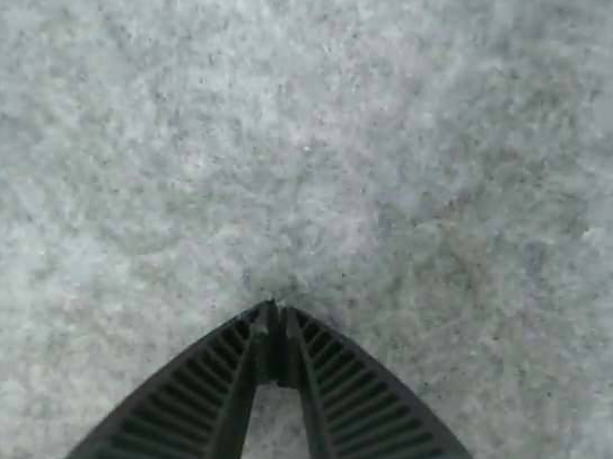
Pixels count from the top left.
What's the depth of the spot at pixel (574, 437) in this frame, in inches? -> 4.8
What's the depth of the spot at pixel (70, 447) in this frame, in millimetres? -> 118
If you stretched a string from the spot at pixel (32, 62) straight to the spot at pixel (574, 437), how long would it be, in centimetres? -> 15.6
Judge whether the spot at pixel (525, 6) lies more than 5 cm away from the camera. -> yes
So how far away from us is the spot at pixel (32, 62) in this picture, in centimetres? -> 12.0
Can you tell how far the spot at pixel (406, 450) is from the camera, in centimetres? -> 8.4
